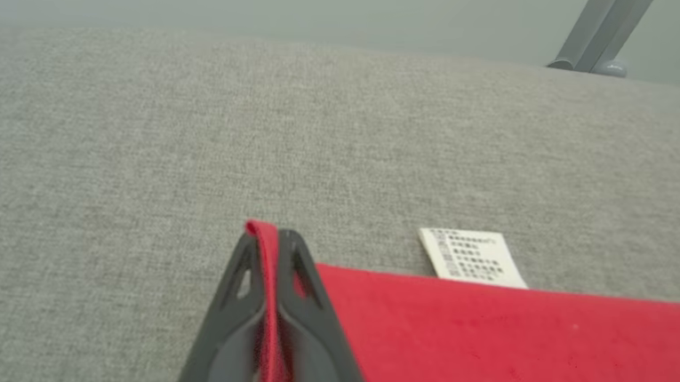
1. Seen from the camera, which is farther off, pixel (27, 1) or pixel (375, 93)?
pixel (27, 1)
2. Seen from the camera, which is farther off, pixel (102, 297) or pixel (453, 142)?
pixel (453, 142)
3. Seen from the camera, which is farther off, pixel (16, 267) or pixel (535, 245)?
pixel (535, 245)
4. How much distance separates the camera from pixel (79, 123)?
around 6.0 inches
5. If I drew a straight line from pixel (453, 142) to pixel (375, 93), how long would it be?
around 1.7 inches
